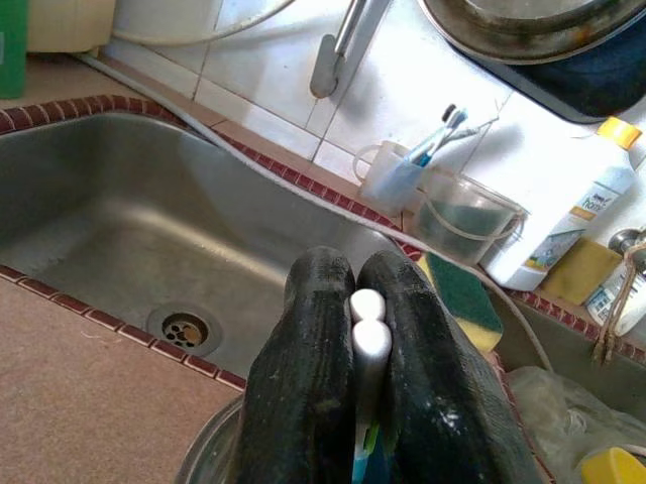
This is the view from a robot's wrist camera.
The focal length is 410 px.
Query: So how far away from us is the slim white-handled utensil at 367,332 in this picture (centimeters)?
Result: 6.7
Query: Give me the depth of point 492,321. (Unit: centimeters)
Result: 37.1
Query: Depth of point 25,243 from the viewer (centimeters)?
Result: 39.6
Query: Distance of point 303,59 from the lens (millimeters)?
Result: 516
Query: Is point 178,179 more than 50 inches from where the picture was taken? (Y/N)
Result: N
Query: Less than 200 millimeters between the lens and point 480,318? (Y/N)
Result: N
